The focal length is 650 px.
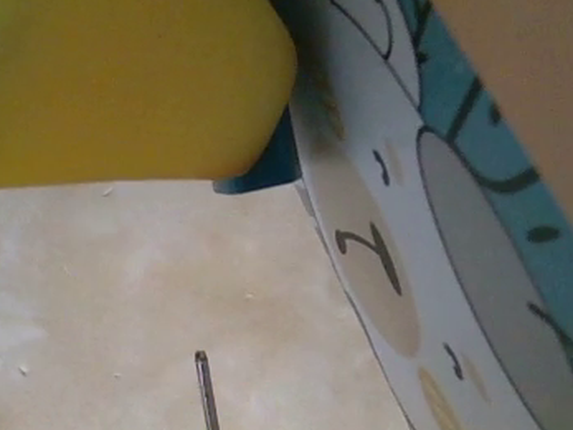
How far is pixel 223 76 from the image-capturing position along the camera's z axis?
2.42 inches

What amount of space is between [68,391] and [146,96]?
98 millimetres

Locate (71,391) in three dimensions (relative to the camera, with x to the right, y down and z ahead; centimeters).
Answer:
(-4.6, 3.8, 13.3)

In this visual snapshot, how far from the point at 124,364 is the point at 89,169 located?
89mm

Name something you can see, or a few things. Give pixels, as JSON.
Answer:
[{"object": "key", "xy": [213, 425]}, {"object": "box", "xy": [487, 376]}]

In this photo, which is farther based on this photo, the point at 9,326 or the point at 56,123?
the point at 9,326

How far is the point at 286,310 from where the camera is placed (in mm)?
131

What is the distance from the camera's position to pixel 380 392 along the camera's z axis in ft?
0.403

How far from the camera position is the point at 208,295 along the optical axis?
135mm

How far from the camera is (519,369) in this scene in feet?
0.218

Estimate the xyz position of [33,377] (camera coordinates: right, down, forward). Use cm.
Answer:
(-5.6, 3.6, 13.6)

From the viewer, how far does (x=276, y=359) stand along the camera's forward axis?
128 mm

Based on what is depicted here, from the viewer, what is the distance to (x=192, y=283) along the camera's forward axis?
0.137 m

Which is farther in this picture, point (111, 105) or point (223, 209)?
point (223, 209)

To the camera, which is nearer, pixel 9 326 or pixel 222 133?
pixel 222 133

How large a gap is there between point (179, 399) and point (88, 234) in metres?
0.044

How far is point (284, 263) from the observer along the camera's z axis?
0.135 meters

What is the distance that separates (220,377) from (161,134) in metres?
0.081
